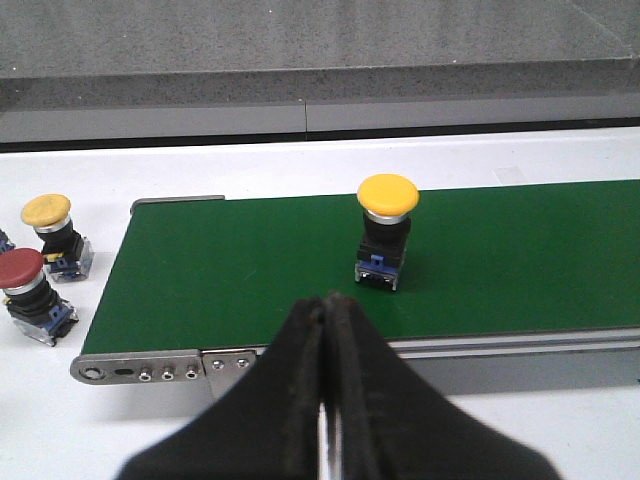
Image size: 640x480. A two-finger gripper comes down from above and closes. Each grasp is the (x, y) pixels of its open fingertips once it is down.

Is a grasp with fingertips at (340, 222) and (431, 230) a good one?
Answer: Yes

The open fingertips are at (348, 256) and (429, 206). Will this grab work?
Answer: Yes

